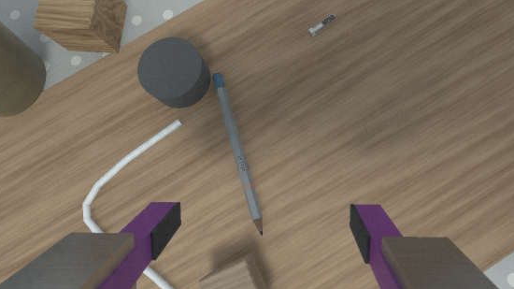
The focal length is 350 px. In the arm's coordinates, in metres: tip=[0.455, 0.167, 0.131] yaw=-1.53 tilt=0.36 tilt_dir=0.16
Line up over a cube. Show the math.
Cube: pixel (235, 277)
Where the gripper would land: (276, 211)
Offset right in the picture ≈ -0.023 m
Offset up in the picture ≈ -0.037 m
Picture right, in the arm's axes = (cos(yaw), sin(yaw)) = (cos(-1.53), sin(-1.53)) = (0.041, -0.999)
Picture up, in the arm's axes = (-sin(yaw), cos(yaw)) = (0.999, 0.041)
Move = offset right × picture right + offset up × picture up = -0.023 × (0.041, -0.999) + (-0.037) × (0.999, 0.041) = (-0.038, 0.021) m
Goal = tip + move = (0.455, 0.167) + (-0.038, 0.021) = (0.417, 0.188) m
Length of the move = √((-0.038)² + 0.021²) = 0.043 m
Lined up before the move (within 0.02 m)? 0.043 ≥ 0.02, so no
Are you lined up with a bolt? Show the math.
Bolt: pixel (321, 25)
Where the gripper would land: (276, 211)
Offset right in the picture ≈ 0.032 m
Offset up in the picture ≈ 0.137 m
Picture right, in the arm's axes = (cos(yaw), sin(yaw)) = (cos(-1.53), sin(-1.53)) = (0.041, -0.999)
Picture up, in the arm's axes = (-sin(yaw), cos(yaw)) = (0.999, 0.041)
Move = offset right × picture right + offset up × picture up = 0.032 × (0.041, -0.999) + 0.137 × (0.999, 0.041) = (0.138, -0.026) m
Goal = tip + move = (0.455, 0.167) + (0.138, -0.026) = (0.593, 0.141) m
Length of the move = √(0.138² + (-0.026)²) = 0.140 m
Lined up (within 0.02 m)? 0.140 ≥ 0.02, so no
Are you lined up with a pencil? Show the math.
Pencil: pixel (238, 151)
Where the gripper would land: (276, 211)
Offset right in the picture ≈ -0.027 m
Offset up in the picture ≈ 0.040 m
Picture right, in the arm's axes = (cos(yaw), sin(yaw)) = (cos(-1.53), sin(-1.53)) = (0.041, -0.999)
Picture up, in the arm's axes = (-sin(yaw), cos(yaw)) = (0.999, 0.041)
Move = offset right × picture right + offset up × picture up = -0.027 × (0.041, -0.999) + 0.040 × (0.999, 0.041) = (0.039, 0.029) m
Goal = tip + move = (0.455, 0.167) + (0.039, 0.029) = (0.494, 0.196) m
Length of the move = √(0.039² + 0.029²) = 0.049 m
Lined up (within 0.02 m)? 0.049 ≥ 0.02, so no
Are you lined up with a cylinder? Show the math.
Cylinder: pixel (174, 72)
Where the gripper would land: (276, 211)
Offset right in the picture ≈ -0.071 m
Offset up in the picture ≈ 0.093 m
Picture right, in the arm's axes = (cos(yaw), sin(yaw)) = (cos(-1.53), sin(-1.53)) = (0.041, -0.999)
Picture up, in the arm's axes = (-sin(yaw), cos(yaw)) = (0.999, 0.041)
Move = offset right × picture right + offset up × picture up = -0.071 × (0.041, -0.999) + 0.093 × (0.999, 0.041) = (0.090, 0.075) m
Goal = tip + move = (0.455, 0.167) + (0.090, 0.075) = (0.545, 0.242) m
Length of the move = √(0.090² + 0.075²) = 0.117 m
Lined up (within 0.02 m)? 0.117 ≥ 0.02, so no
